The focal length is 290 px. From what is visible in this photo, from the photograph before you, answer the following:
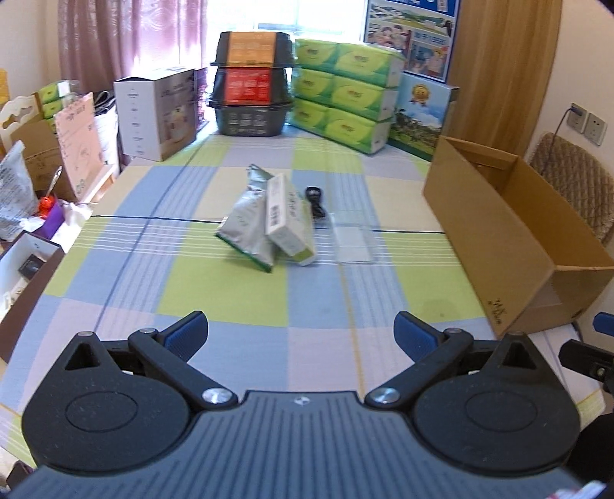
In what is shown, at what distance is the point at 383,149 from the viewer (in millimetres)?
680

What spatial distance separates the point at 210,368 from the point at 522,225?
0.368 metres

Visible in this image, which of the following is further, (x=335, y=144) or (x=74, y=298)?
(x=335, y=144)

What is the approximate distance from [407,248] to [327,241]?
0.122 m

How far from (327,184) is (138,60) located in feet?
4.763

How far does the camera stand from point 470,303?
33.6 centimetres

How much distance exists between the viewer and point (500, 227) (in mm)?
297

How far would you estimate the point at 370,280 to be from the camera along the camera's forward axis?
35.7cm

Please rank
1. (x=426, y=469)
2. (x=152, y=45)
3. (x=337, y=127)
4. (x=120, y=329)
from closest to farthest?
(x=426, y=469) → (x=120, y=329) → (x=337, y=127) → (x=152, y=45)

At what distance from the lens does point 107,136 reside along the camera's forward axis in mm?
1188

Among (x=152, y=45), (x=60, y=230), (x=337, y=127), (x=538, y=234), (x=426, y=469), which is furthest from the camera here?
(x=152, y=45)

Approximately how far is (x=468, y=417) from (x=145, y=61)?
1.782m

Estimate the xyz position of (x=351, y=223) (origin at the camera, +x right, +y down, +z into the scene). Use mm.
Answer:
(78, -31, 441)

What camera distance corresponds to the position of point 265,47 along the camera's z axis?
20.43 inches

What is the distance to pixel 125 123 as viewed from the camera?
1.631 feet

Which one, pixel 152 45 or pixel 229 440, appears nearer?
pixel 229 440

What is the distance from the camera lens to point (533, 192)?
0.423 metres

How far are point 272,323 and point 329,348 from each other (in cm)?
6.6

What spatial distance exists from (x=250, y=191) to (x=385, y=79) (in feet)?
1.287

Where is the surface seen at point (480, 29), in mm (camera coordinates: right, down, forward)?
(533, -638, 540)

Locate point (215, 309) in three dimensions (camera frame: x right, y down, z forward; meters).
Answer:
(-0.096, 0.072, 0.302)

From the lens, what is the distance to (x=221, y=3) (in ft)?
3.498
